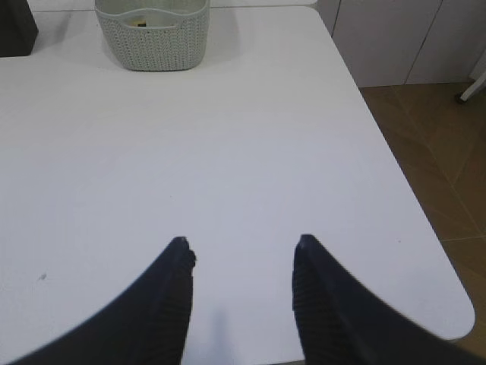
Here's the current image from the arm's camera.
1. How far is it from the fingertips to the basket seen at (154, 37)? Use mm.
442
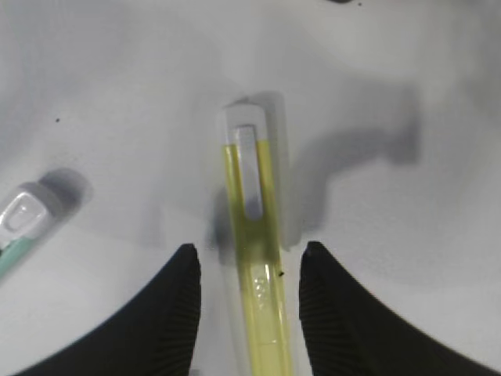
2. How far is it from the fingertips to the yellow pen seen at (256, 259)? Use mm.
16
